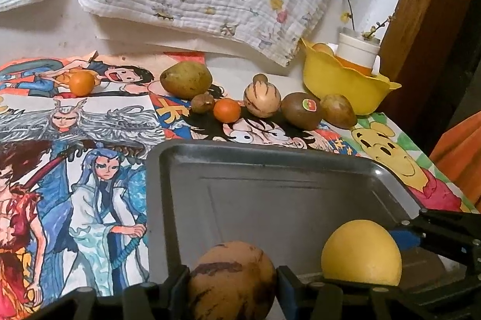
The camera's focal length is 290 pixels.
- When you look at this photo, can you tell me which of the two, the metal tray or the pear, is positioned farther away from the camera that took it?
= pear
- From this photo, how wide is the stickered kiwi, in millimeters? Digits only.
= 63
